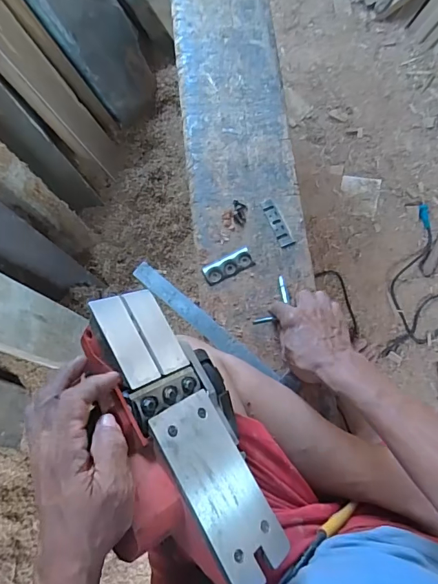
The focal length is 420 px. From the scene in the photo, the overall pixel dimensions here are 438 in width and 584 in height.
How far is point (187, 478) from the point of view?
0.356m

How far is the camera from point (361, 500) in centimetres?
52.6

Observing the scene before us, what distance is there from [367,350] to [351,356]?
2.504 ft

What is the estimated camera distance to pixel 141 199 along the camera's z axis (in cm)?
118.0

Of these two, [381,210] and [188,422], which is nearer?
[188,422]

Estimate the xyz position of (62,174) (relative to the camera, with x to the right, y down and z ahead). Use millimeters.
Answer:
(-405, -303, 1079)

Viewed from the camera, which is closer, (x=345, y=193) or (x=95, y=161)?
(x=95, y=161)

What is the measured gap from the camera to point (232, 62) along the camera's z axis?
747 mm

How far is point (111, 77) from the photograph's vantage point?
3.843 feet

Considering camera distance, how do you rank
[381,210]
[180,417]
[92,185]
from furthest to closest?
[381,210], [92,185], [180,417]

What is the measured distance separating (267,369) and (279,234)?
21.0 centimetres

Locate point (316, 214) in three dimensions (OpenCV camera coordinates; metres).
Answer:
(0.309, -0.248, 1.327)

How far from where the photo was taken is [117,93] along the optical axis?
3.979 ft

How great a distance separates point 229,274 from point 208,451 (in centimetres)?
31.1

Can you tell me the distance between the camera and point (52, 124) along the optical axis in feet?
3.460

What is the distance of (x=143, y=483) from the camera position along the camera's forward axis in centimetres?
34.9

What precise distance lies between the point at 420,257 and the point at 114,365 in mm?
1130

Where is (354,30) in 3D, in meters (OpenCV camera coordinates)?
(0.468, -0.902, 1.437)

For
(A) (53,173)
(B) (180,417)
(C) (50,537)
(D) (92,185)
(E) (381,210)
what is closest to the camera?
(C) (50,537)

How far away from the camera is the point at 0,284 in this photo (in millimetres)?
791

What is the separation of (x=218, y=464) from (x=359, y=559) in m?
0.179

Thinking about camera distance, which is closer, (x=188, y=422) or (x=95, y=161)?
(x=188, y=422)

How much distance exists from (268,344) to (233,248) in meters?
0.160
